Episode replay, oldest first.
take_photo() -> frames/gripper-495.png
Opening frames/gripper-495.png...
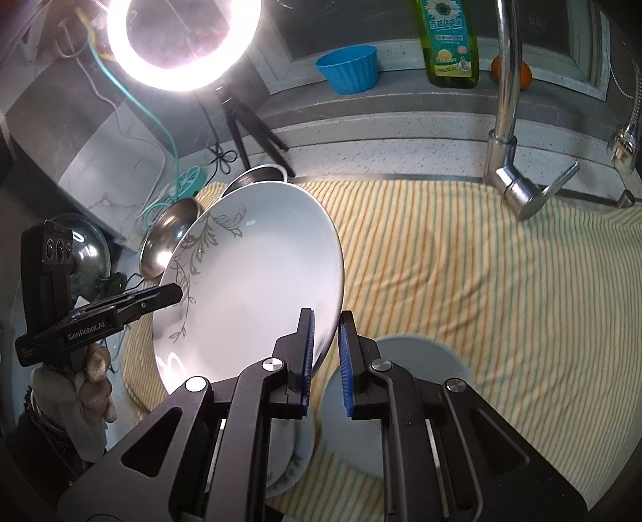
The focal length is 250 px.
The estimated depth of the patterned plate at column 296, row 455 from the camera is 165mm.
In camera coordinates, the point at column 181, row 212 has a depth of 356mm.
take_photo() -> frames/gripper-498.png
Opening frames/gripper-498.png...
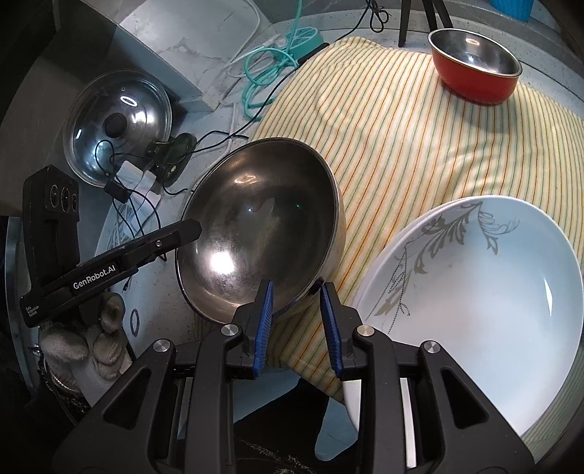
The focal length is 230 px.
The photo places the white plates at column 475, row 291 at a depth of 114mm.
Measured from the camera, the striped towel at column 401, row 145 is 184mm away.
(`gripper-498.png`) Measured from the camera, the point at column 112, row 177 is 353mm away.
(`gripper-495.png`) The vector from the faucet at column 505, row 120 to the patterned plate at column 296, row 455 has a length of 373mm.
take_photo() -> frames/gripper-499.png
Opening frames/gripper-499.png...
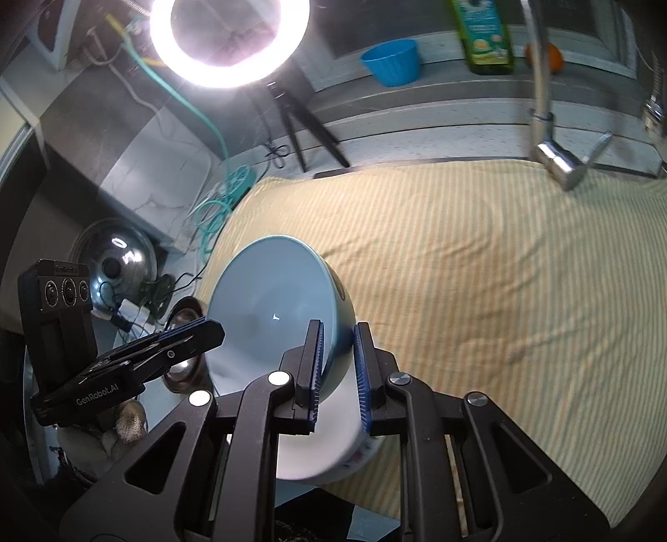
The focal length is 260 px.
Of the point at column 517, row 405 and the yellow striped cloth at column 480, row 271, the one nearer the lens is the point at column 517, row 405.
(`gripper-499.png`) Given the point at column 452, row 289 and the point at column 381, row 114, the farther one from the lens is the point at column 381, row 114.
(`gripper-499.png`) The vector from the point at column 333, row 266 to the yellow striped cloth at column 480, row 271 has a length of 173mm.
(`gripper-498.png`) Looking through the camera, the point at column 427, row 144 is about 171mm away.
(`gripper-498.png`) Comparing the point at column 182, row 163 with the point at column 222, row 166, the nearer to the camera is the point at column 222, row 166.
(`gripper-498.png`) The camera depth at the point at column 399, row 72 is 208mm.
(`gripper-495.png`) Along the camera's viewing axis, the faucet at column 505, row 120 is 168mm out.
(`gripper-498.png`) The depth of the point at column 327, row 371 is 162mm.
